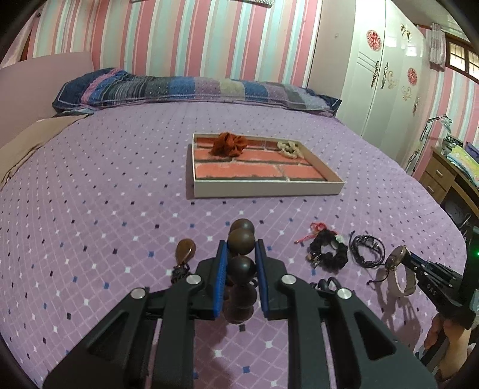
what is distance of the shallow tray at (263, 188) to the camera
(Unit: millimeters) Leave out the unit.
327
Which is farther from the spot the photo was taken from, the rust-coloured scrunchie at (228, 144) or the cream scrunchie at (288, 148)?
cream scrunchie
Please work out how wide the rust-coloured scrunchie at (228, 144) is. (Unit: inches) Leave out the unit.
3.1
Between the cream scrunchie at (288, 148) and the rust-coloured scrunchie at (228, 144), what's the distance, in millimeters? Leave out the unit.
194
